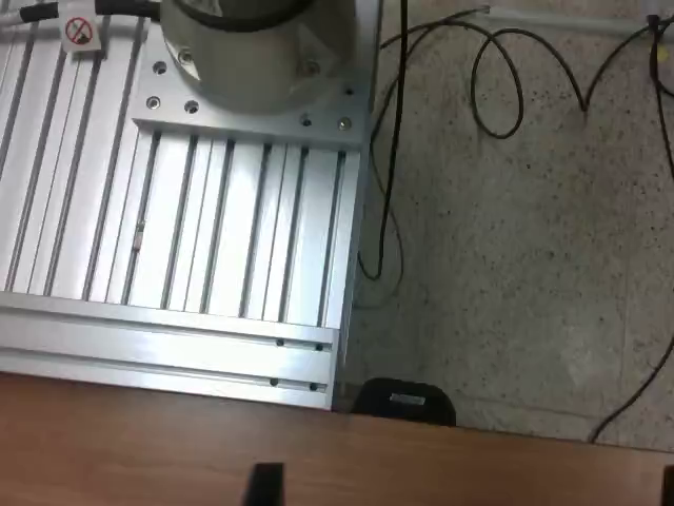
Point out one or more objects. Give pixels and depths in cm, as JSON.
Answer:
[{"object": "speckled floor", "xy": [527, 265], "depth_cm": 129.1}]

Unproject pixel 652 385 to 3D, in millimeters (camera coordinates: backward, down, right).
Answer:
(-1237, 248, 601)

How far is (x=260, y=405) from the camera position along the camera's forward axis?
531mm

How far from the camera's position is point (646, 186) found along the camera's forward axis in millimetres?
1325

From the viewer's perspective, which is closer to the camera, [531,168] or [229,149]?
[229,149]

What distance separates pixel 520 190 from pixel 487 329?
11.72 inches

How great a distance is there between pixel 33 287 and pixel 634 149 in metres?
1.22

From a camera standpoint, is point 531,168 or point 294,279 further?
point 531,168

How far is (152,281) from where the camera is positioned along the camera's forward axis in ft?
1.63

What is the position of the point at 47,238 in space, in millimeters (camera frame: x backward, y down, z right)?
(-508, -13, -225)

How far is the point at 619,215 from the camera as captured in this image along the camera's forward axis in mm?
1312

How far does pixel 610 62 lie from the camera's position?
4.543ft

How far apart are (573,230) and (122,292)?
40.83 inches

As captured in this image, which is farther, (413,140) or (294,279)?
(413,140)

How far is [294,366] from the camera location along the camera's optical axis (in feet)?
1.55

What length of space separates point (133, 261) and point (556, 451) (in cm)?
36.8

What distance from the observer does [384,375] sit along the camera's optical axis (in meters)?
1.25

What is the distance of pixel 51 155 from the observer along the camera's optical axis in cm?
52.8
